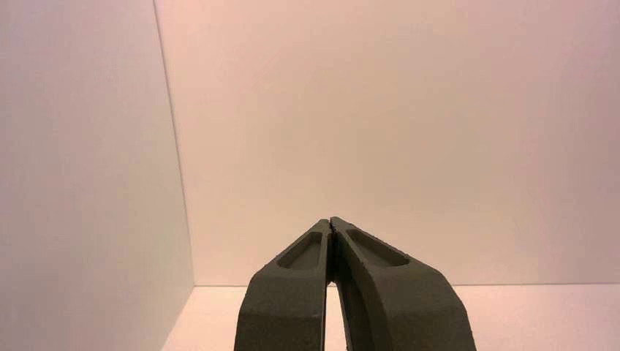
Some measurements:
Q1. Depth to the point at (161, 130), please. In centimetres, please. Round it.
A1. The camera is 49 centimetres from the point at (161, 130).

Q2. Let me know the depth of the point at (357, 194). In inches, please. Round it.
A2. Maybe 22 inches.

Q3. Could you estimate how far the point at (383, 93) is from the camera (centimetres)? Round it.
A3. About 50 centimetres.

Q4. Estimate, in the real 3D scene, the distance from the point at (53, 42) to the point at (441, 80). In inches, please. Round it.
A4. Best guess: 20 inches.

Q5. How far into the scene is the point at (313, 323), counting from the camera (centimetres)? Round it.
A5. About 7 centimetres.

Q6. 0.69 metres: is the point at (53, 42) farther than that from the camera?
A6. no

